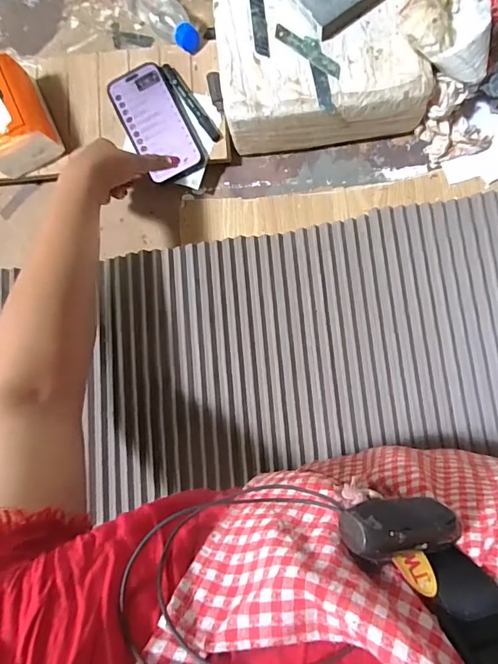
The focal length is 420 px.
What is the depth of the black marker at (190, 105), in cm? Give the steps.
Edge pixels: (163, 64), (218, 140)
Physical size across the line of sight ~ 12.8 cm
Size in the image = sqrt((218 - 163)**2 + (140 - 64)**2) = 94 px
Distance = focal length * physical size / size in the image = 420 * 12.8 / 94 = 57.2 cm
